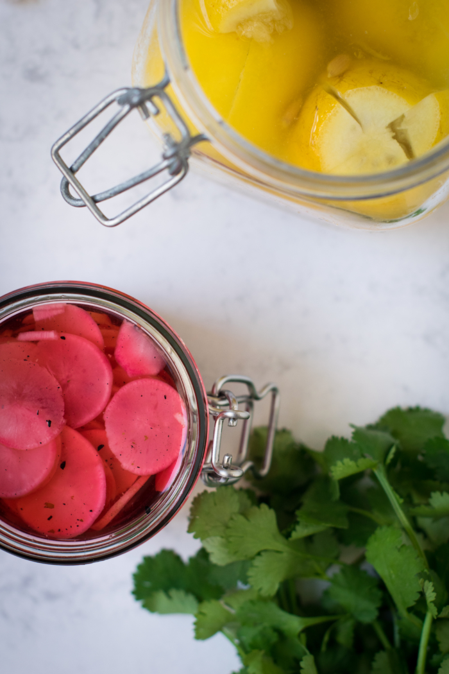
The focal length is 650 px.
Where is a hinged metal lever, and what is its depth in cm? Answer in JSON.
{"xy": [168, 154], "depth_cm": 19.7}
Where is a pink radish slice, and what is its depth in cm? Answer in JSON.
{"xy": [68, 492], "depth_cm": 21.8}
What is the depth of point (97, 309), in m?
0.229
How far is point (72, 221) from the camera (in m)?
0.286
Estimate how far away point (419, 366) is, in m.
0.300
